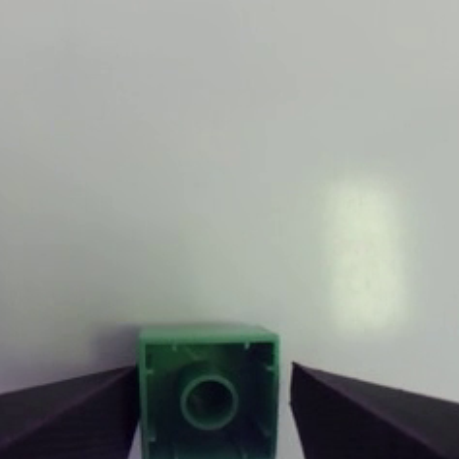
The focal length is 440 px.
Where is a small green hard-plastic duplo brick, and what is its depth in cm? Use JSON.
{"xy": [208, 367], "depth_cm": 10.3}
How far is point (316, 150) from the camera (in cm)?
12.4
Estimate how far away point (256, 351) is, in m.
0.10
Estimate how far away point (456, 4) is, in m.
0.14
